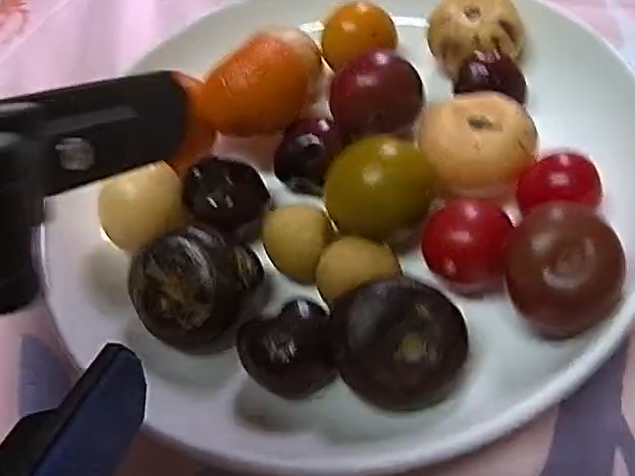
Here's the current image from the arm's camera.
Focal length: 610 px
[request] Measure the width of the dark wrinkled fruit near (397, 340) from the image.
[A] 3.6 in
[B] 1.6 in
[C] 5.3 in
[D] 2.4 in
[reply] [B]
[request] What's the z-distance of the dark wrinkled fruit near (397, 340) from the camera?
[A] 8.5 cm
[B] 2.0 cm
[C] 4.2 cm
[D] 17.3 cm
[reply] [D]
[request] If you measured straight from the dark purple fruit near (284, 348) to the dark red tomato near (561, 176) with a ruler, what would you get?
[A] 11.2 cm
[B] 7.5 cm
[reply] [A]
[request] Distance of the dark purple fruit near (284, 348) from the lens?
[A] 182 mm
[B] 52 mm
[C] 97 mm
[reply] [A]
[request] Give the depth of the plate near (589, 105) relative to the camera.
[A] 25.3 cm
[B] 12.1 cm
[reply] [A]
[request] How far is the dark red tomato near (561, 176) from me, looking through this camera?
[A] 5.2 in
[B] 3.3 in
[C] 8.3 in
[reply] [C]
